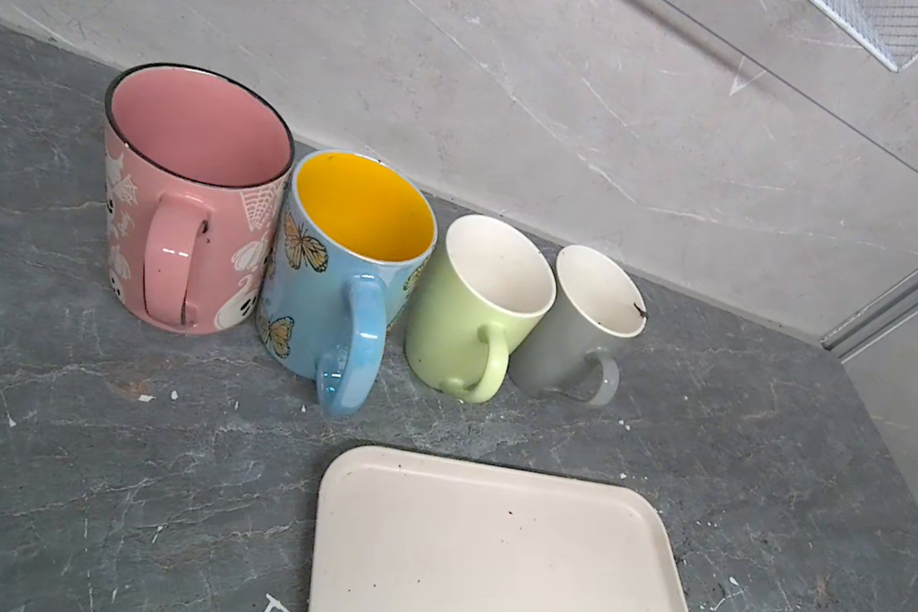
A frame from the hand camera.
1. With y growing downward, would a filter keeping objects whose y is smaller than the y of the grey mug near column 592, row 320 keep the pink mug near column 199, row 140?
yes
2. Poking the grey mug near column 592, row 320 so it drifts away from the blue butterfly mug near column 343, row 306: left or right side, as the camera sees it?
left
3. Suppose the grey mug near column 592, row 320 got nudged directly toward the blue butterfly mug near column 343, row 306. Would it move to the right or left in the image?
left
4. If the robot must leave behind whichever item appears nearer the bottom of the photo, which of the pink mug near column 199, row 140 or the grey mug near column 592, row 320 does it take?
the pink mug
